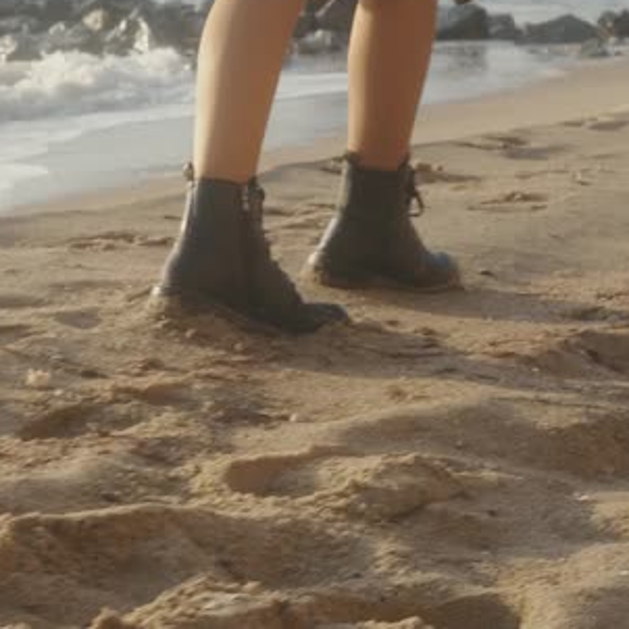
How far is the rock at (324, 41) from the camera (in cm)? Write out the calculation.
Opposite edges: (295, 45), (346, 38)
Physical size ≈ 26.4 cm
Size in the image = √((346 − 295)² + (45 − 38)²) = 51 px
Focal length ≈ 1960 px
Depth = focal length × physical size / size in the image = 1960 × 26.4 / 51 = 1014.6 cm
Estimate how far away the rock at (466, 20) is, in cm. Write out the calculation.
Opposite edges: (436, 23), (490, 23)
Physical size ≈ 28.3 cm
Size in the image = 490 − 436 = 54 px
Depth = focal length × physical size / size in the image = 1960 × 28.3 / 54 = 1027.2 cm
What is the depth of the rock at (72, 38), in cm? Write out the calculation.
Opposite edges: (42, 41), (102, 42)
Physical size ≈ 31.3 cm
Size in the image = √((102 − 42)² + (42 − 41)²) = 60 px
Depth = focal length × physical size / size in the image = 1960 × 31.3 / 60 = 1022.5 cm
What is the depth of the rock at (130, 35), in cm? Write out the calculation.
Opposite edges: (104, 43), (157, 43)
Physical size ≈ 27.7 cm
Size in the image = 157 − 104 = 53 px
Depth = focal length × physical size / size in the image = 1960 × 27.7 / 53 = 1024.4 cm
